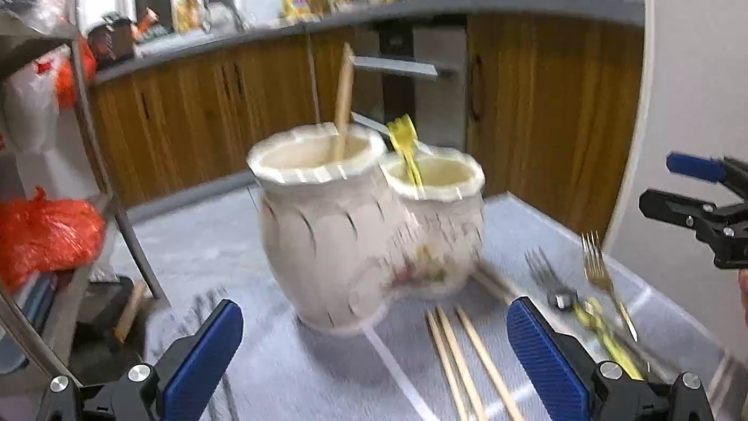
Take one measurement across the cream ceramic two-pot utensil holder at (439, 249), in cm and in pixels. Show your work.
Physical size ≈ 12.6 cm
Edge pixels: (431, 147), (443, 296)
Size in pixels = √((443 − 431)² + (296 − 147)²) = 149 px
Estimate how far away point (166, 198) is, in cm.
142.5
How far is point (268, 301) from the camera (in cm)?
26.6
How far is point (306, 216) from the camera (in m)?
0.178
